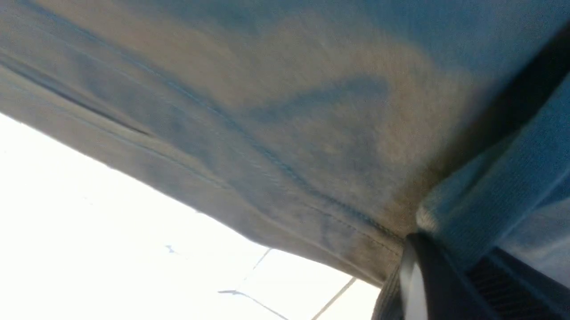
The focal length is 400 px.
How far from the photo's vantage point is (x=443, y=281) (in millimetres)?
91

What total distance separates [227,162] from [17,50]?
0.087 meters

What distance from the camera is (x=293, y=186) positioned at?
16.6 cm

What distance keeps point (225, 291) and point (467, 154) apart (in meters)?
0.123

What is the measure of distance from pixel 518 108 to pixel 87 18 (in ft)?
0.504

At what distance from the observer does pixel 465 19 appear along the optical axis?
0.134m

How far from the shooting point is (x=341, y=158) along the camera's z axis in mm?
159

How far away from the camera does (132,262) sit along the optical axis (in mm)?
188

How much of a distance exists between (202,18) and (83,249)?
0.393 feet

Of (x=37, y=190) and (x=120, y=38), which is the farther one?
(x=37, y=190)

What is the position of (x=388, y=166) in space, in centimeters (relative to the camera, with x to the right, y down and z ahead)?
(4.0, 0.1, 15.8)

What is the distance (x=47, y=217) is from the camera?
0.179m

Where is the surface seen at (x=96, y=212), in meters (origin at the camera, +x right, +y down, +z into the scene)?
(-0.083, 0.021, 0.177)

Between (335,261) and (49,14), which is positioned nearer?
(49,14)

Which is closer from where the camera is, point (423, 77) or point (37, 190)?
point (423, 77)

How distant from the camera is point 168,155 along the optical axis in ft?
0.535

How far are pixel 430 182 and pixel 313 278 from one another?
6.9cm

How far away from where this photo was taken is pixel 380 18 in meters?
0.138

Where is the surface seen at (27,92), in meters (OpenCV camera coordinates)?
(-0.099, -0.028, 0.155)

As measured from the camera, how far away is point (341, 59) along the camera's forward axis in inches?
5.72

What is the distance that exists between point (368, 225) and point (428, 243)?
0.209 ft
